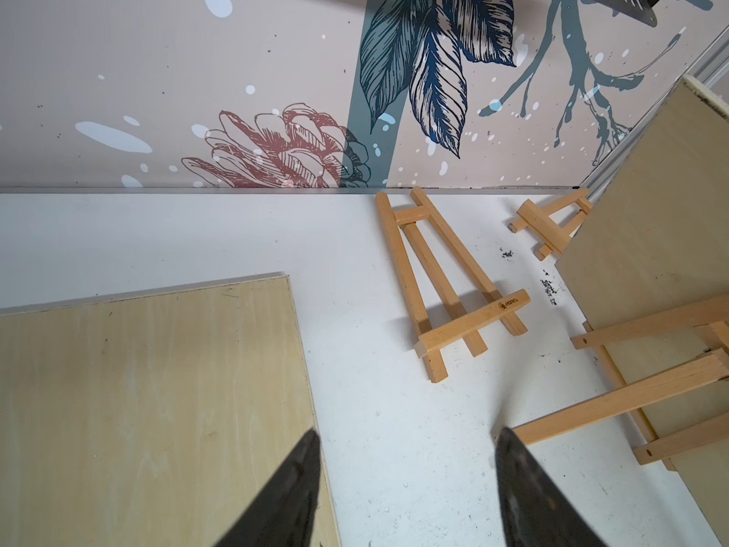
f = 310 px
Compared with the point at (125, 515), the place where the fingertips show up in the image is higher.
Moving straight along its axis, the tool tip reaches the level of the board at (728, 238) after 17.1 centimeters.
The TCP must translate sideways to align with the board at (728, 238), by 26.3 centimeters right.
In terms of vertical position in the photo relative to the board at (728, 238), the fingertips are further down.
